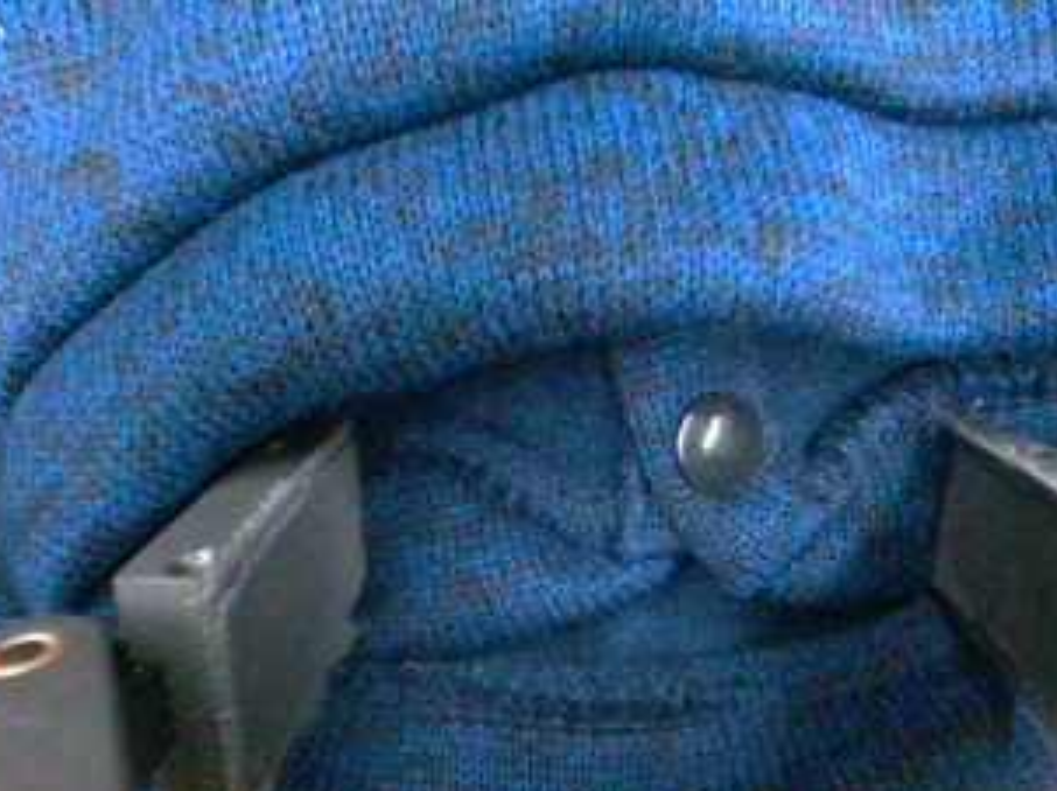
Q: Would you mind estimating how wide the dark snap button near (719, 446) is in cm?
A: Width-wise, the dark snap button near (719, 446) comes in at 1 centimetre.
